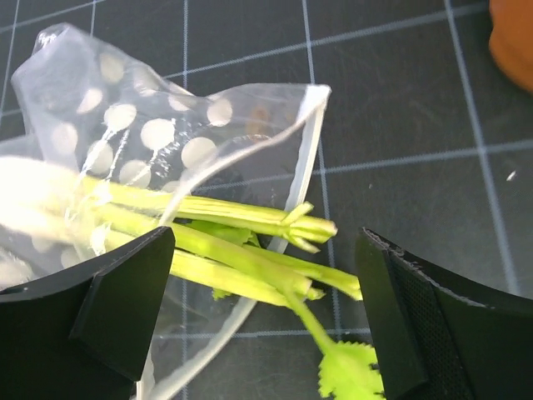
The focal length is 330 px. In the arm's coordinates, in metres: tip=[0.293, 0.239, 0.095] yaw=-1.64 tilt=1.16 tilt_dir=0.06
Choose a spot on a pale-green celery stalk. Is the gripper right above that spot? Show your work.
Pale-green celery stalk: pixel (221, 250)
Spot straight below the gripper: (292, 254)
Gap right in the image: about -0.041 m
Gap up in the image: about 0.002 m
Image right, in the arm's axes = (cos(yaw), sin(yaw)) = (cos(-1.64), sin(-1.64)) = (-0.069, -0.998)
Image up, in the arm's axes = (-sin(yaw), cos(yaw)) = (0.998, -0.069)
Move = gap right * image right + gap up * image up = -0.041 * (-0.069, -0.998) + 0.002 * (0.998, -0.069) = (0.005, 0.041) m
New position = tip + move = (0.293, 0.239) + (0.005, 0.041) = (0.298, 0.280) m
Distance to move = sqrt(0.005^2 + 0.041^2) = 0.041 m
Lined up (within 0.02 m)? 0.041 >= 0.02, so no
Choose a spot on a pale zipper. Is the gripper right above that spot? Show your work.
Pale zipper: pixel (310, 150)
Spot straight below the gripper: (292, 254)
Gap right in the image: about 0.012 m
Gap up in the image: about 0.077 m
Image right, in the arm's axes = (cos(yaw), sin(yaw)) = (cos(-1.64), sin(-1.64)) = (-0.069, -0.998)
Image up, in the arm's axes = (-sin(yaw), cos(yaw)) = (0.998, -0.069)
Move = gap right * image right + gap up * image up = 0.012 * (-0.069, -0.998) + 0.077 * (0.998, -0.069) = (0.076, -0.017) m
New position = tip + move = (0.293, 0.239) + (0.076, -0.017) = (0.369, 0.222) m
Distance to move = sqrt(0.076^2 + (-0.017)^2) = 0.078 m
Lined up (within 0.02 m)? 0.078 >= 0.02, so no
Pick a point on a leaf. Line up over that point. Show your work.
Leaf: pixel (351, 372)
Spot straight below the gripper: (292, 254)
Gap right in the image: about 0.033 m
Gap up in the image: about -0.070 m
Image right, in the arm's axes = (cos(yaw), sin(yaw)) = (cos(-1.64), sin(-1.64)) = (-0.069, -0.998)
Image up, in the arm's axes = (-sin(yaw), cos(yaw)) = (0.998, -0.069)
Move = gap right * image right + gap up * image up = 0.033 * (-0.069, -0.998) + (-0.070) * (0.998, -0.069) = (-0.072, -0.028) m
New position = tip + move = (0.293, 0.239) + (-0.072, -0.028) = (0.221, 0.211) m
Distance to move = sqrt((-0.072)^2 + (-0.028)^2) = 0.077 m
Lined up to begin with (within 0.02 m)? 0.077 >= 0.02, so no
